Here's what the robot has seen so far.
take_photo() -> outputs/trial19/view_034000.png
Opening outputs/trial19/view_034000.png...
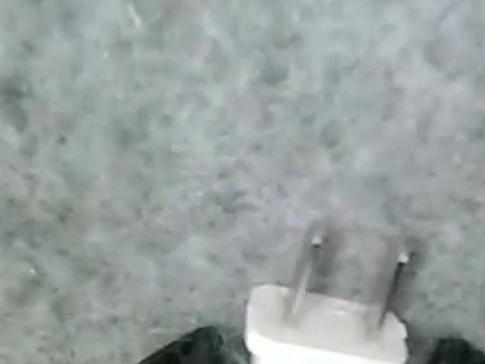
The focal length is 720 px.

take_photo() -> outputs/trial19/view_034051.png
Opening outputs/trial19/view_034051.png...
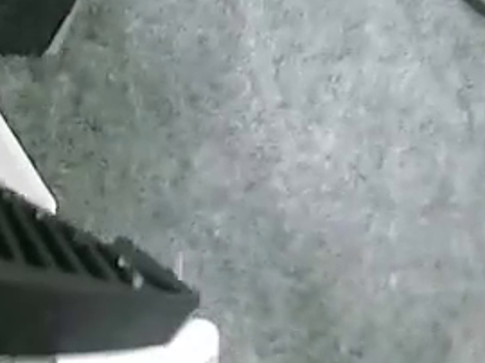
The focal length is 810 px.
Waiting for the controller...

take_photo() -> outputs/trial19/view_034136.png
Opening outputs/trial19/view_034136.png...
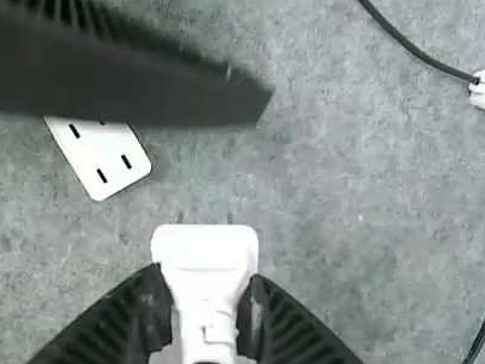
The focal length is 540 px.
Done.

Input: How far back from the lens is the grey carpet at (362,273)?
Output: About 11.5 in.
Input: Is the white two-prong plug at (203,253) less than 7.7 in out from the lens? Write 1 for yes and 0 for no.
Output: 1
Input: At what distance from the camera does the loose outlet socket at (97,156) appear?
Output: I'd estimate 9.2 in.
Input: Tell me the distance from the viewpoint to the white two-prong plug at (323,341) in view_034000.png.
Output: 4.1 in, roughly.
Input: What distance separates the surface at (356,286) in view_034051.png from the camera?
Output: Around 10.6 in.
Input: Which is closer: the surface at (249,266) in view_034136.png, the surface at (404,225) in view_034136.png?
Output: The surface at (249,266) in view_034136.png.
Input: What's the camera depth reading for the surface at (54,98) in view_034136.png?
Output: Roughly 4.1 in.
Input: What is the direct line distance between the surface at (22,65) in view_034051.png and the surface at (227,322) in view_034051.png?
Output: Approximately 4.0 in.
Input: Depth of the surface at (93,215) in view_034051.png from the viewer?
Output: 9.6 in.
